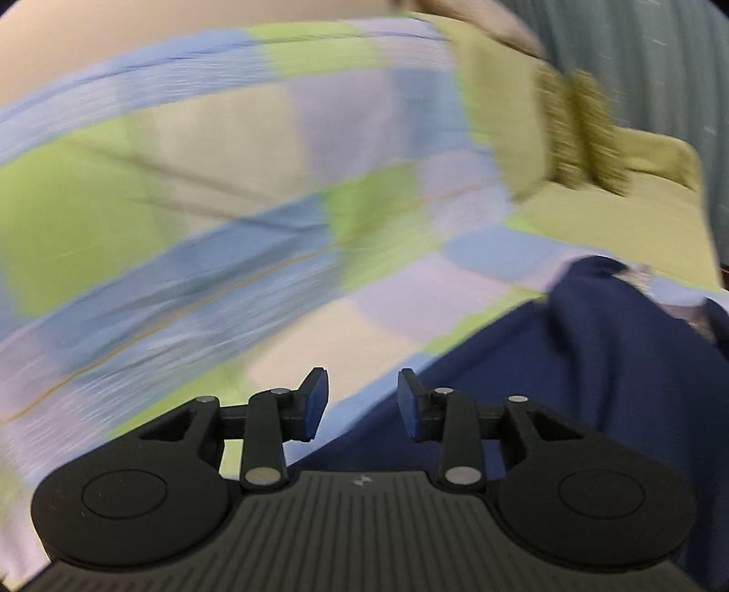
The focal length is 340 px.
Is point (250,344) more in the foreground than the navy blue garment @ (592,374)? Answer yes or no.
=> No
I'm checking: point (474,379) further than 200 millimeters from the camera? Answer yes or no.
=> Yes
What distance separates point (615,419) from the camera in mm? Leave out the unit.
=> 195
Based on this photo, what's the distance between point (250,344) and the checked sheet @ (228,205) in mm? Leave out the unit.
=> 153
